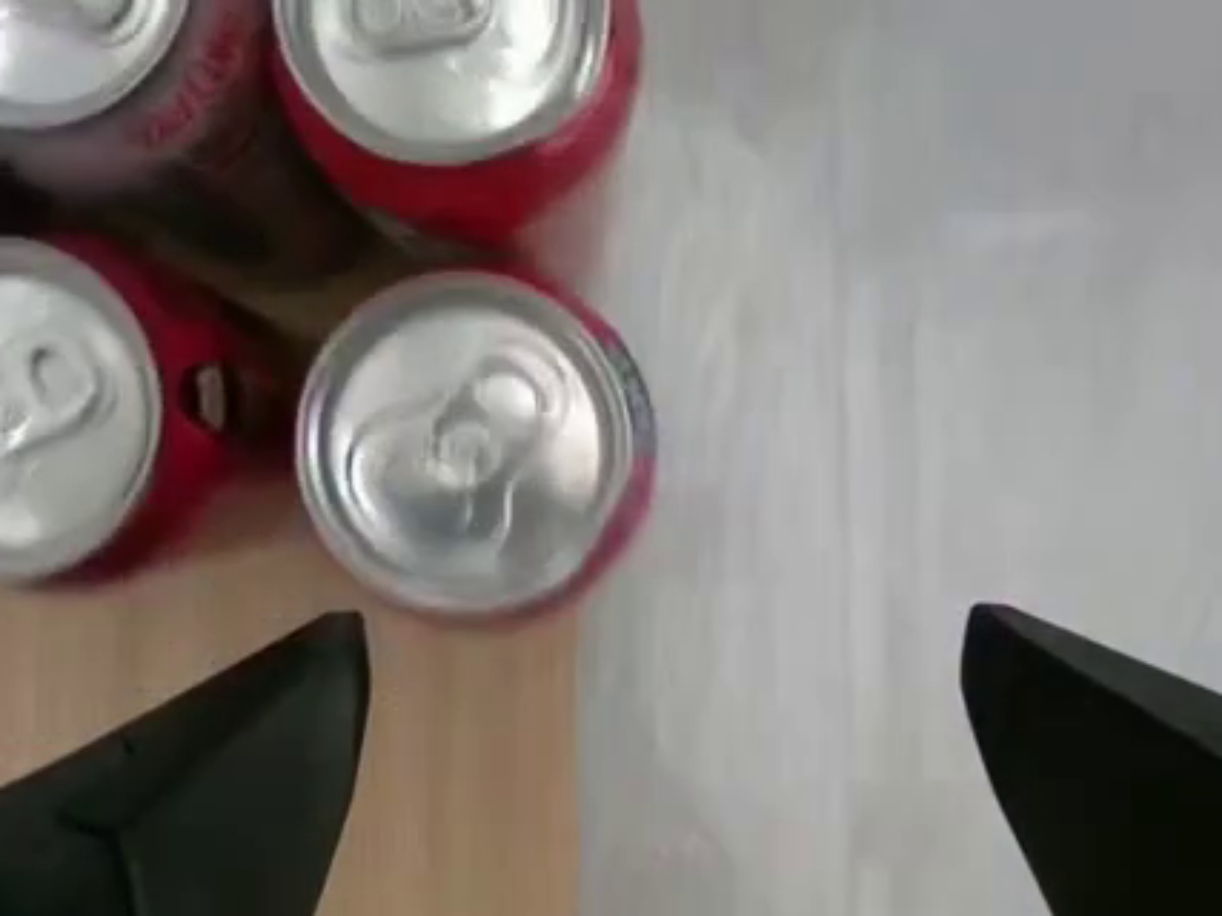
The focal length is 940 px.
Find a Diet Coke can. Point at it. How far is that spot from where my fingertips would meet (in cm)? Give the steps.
Where the fingertips would meet: pixel (667, 675), depth ≈ 10.9 cm
Diet Coke can: pixel (55, 413), depth ≈ 15.2 cm
Forward = object depth - fingertip depth = 15.2 - 10.9 = 4.3 cm
Right of the fingertips ≈ -9.6 cm
Down from the fingertips ≈ -3.5 cm
Total distance = √(forward² + right² + down²) = √(4.3² + (-9.6)² + (-3.5)²) = 11.1 cm
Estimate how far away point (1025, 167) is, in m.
0.315
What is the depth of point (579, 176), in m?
0.163
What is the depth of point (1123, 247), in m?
0.317
